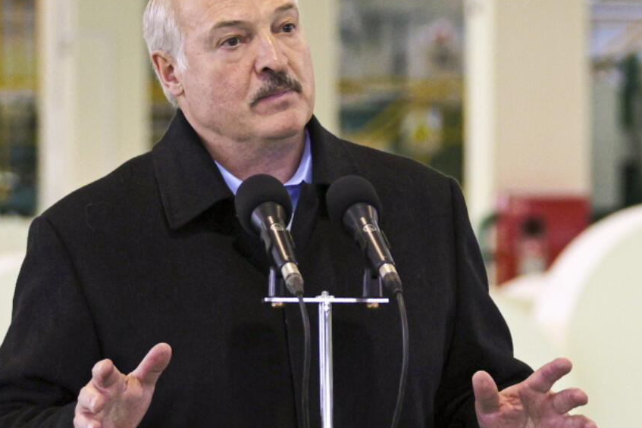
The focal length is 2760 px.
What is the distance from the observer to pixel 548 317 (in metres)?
12.1

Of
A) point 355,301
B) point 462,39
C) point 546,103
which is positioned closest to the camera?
point 355,301

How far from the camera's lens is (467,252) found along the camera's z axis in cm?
483

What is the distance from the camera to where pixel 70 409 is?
4.07 m

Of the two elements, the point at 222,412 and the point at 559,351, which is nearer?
the point at 222,412

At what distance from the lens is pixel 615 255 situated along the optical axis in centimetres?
1157

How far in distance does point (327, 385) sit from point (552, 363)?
355mm

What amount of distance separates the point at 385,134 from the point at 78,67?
70.5ft

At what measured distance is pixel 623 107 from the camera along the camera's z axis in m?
26.7

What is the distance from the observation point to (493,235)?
55.8ft

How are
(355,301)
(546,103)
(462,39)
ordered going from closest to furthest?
(355,301), (546,103), (462,39)

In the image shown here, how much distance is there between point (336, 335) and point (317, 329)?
3 cm

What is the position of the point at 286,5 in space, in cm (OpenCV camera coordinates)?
(-6, -35, 464)

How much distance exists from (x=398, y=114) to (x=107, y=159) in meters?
21.4

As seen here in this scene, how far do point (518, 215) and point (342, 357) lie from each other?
12.1 metres

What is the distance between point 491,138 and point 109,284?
1259cm

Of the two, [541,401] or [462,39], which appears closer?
[541,401]

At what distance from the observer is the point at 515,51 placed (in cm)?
1671

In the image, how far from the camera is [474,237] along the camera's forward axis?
16.3 feet

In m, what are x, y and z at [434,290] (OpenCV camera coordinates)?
(0.19, 0.13, 4.65)

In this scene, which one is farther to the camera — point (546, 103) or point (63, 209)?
point (546, 103)

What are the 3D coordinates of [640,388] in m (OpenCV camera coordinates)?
(1.35, 0.74, 11.63)

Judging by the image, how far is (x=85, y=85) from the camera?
23.4 meters
